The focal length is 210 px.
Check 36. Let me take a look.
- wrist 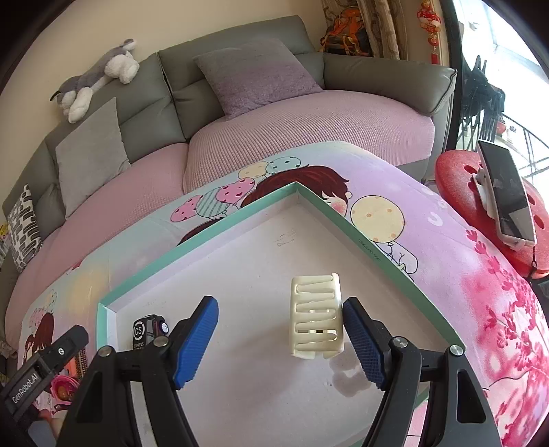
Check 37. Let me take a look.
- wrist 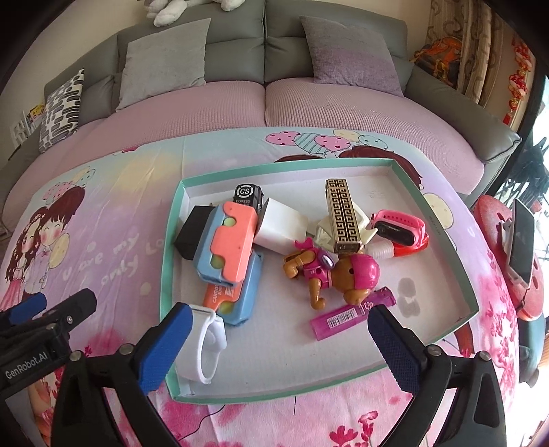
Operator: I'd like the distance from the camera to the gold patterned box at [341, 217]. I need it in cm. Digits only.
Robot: 16.8
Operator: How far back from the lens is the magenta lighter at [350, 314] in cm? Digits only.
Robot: 16.2
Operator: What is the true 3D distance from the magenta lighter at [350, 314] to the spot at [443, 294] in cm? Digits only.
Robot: 12.3
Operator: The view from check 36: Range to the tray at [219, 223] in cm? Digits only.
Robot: 21.6
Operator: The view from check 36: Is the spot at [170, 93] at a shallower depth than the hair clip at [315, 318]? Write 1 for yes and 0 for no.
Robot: 0
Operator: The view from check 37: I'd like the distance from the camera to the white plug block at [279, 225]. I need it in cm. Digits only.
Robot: 18.1
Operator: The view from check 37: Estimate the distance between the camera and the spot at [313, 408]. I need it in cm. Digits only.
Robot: 13.0
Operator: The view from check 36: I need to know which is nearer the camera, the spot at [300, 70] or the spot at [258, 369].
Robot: spot at [258, 369]
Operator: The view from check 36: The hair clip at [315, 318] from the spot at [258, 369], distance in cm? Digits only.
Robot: 7.4
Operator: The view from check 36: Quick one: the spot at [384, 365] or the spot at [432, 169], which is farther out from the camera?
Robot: spot at [432, 169]
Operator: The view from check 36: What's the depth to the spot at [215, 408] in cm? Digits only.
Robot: 12.6
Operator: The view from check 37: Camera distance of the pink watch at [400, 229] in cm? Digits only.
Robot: 17.5
